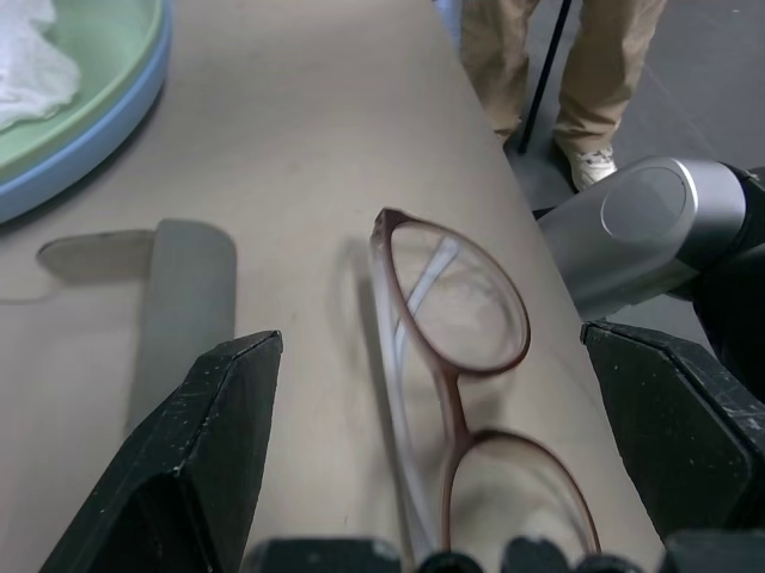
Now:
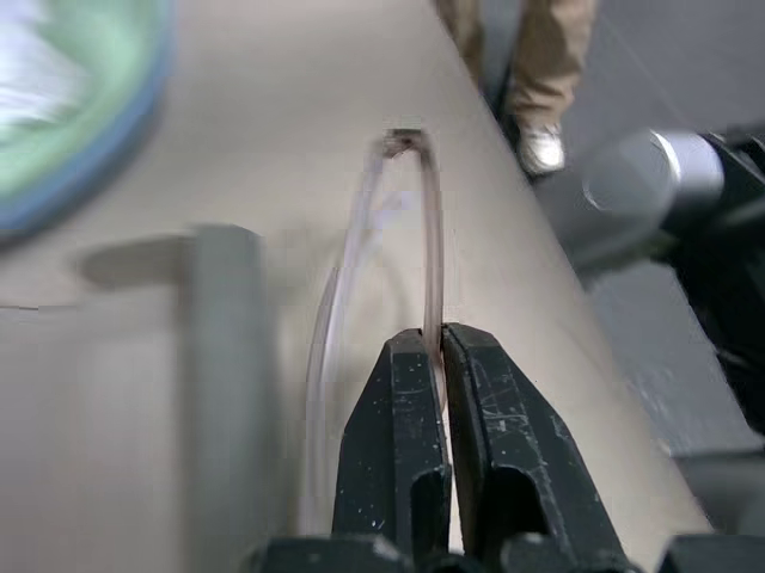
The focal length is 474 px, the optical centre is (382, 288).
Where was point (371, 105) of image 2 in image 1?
[365, 111]
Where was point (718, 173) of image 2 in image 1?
[740, 204]
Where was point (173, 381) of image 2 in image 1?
[127, 383]
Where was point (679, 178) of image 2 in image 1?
[697, 207]
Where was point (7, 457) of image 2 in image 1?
out of view
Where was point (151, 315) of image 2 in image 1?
[113, 313]
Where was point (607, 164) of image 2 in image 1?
[622, 190]
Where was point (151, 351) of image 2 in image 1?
[108, 350]
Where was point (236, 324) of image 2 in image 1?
[199, 326]
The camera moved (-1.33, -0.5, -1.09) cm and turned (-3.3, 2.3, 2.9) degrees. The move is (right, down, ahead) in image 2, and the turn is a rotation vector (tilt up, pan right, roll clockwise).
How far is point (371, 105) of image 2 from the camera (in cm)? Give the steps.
In image 1: (365, 111)
Lens distortion: small
With the camera's turn undone = (365, 111) rotated by (3.3, -2.3, -2.9) degrees = (335, 80)
Parallax in x = 335 - 371 = -36 px
Pixels from centre = 335 - 382 = -47 px
Depth = (focal length * move right - pixels from centre * move ahead) / parallax = (474 * (-1.33) - (-47) * (-1.09)) / (-36) = (-630.42 - 51.23) / (-36) = -681.65 / (-36) = 18.9 cm
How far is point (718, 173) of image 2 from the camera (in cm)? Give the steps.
In image 1: (740, 204)
Lens distortion: small
With the camera's turn undone = (740, 204) rotated by (3.3, -2.3, -2.9) degrees = (710, 161)
Parallax in y = 161 - 173 = -12 px
Pixels from centre = 161 - 288 = -127 px
Depth = (focal length * move down - pixels from centre * move ahead) / parallax = (474 * (-0.5) - (-127) * (-1.09)) / (-12) = (-237 - 138.43) / (-12) = -375.43 / (-12) = 31.3 cm
